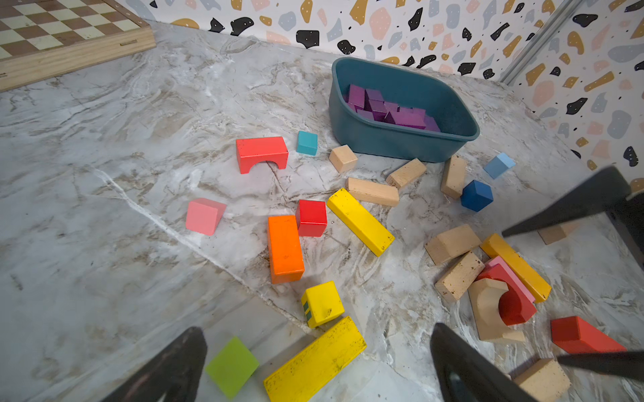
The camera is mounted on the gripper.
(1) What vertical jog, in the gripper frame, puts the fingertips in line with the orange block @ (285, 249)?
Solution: 1.6 inches down
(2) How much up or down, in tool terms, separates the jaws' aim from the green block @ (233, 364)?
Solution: 3.7 inches down
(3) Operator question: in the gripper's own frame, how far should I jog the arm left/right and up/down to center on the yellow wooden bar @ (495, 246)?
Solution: 9.5 inches right, 3.8 inches down
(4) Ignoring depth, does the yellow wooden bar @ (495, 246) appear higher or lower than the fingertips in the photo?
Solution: higher
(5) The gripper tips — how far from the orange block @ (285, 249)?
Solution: 4.8 inches
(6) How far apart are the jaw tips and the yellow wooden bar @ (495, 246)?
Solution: 12.7 inches
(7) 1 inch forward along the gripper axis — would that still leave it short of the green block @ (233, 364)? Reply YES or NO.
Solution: YES
